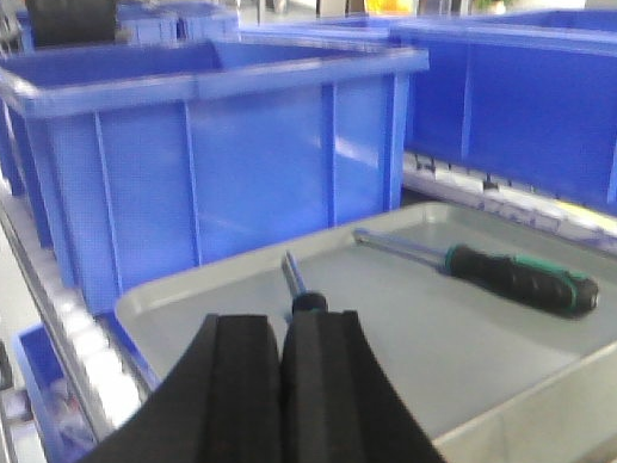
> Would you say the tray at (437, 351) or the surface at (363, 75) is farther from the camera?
surface at (363, 75)
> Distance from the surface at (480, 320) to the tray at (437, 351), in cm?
5.0
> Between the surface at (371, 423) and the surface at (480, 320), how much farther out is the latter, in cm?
32.0
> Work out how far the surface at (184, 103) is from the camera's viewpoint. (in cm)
42.5
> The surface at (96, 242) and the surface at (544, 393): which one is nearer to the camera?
surface at (544, 393)
